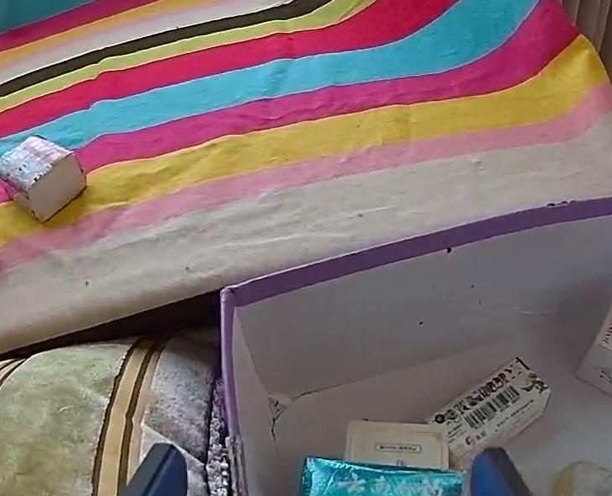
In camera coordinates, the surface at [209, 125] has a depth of 34.0 cm.
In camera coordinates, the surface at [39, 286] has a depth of 24.7 cm.
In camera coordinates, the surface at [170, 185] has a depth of 29.5 cm.
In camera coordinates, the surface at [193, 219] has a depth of 27.0 cm.
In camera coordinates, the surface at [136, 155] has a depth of 32.0 cm.
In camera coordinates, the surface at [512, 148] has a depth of 29.8 cm.
